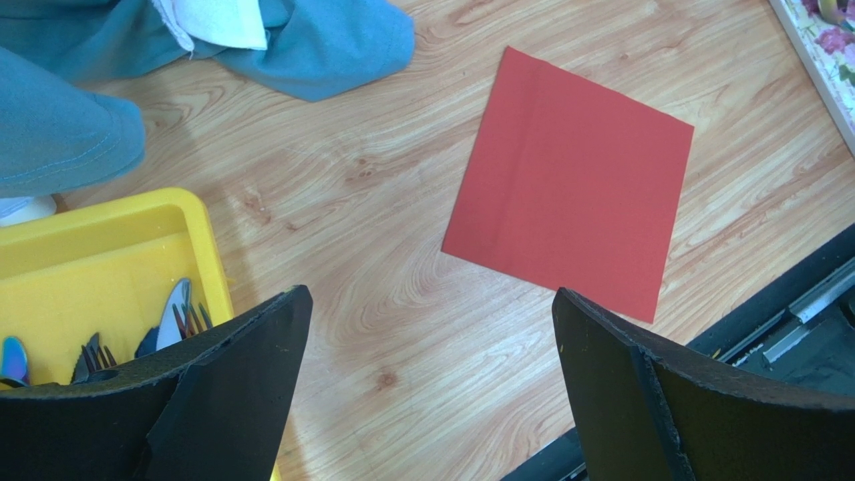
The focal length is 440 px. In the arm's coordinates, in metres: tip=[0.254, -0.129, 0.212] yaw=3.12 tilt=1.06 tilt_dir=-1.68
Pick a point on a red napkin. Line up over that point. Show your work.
Red napkin: pixel (565, 212)
Spot straight below the gripper: (392, 311)
Error right in the image ≈ 0.151 m
Error up in the image ≈ 0.088 m
Image right, in the arm's axes = (cos(yaw), sin(yaw)) = (cos(3.12), sin(3.12)) = (-1.000, 0.022)
Image up, in the arm's axes = (-sin(yaw), cos(yaw)) = (-0.022, -1.000)
Move = error right * image right + error up * image up = 0.151 * (-1.000, 0.022) + 0.088 * (-0.022, -1.000) = (-0.153, -0.085) m
Goal = tip + move = (0.254, -0.129) + (-0.153, -0.085) = (0.101, -0.214) m
Distance to move = sqrt((-0.153)^2 + (-0.085)^2) = 0.175 m
Lined up already (within 0.02 m)? 0.175 >= 0.02, so no
